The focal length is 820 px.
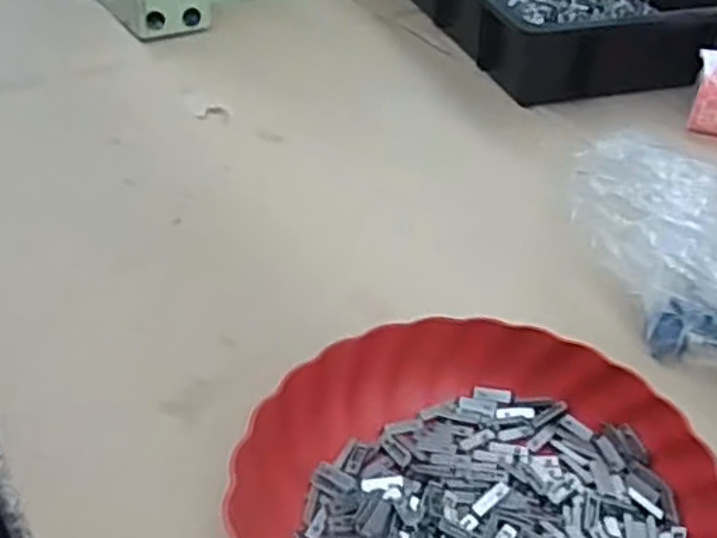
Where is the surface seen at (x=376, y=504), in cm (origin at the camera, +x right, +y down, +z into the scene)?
(1.1, 12.5, 43.5)

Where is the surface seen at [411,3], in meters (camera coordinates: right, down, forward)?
(0.071, -0.344, 1.054)

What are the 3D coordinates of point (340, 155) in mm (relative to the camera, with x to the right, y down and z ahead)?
(-15, -104, 750)

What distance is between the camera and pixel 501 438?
1.580 feet

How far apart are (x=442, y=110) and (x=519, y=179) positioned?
15.8 cm

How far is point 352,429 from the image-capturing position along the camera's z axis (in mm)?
485

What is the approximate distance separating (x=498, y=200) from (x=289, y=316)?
8.41 inches

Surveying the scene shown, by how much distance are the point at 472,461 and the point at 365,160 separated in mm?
352

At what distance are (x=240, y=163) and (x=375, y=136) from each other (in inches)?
5.30

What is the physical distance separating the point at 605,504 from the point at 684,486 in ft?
0.14

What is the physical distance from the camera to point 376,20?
3.337 ft

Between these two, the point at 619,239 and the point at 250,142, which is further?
the point at 250,142

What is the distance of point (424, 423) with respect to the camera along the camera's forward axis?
0.49m

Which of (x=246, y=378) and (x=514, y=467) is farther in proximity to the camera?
(x=246, y=378)

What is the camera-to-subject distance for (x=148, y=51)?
0.93 meters

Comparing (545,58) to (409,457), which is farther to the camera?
(545,58)

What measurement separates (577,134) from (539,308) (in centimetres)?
25.1

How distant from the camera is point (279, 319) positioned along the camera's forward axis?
22.87 inches

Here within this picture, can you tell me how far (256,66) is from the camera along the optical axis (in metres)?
0.91

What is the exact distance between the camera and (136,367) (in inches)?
21.20

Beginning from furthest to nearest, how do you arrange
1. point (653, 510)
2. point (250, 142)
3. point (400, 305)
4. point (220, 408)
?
1. point (250, 142)
2. point (400, 305)
3. point (220, 408)
4. point (653, 510)

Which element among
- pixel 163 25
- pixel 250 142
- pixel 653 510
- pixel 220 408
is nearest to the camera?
pixel 653 510

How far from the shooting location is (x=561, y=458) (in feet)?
1.53
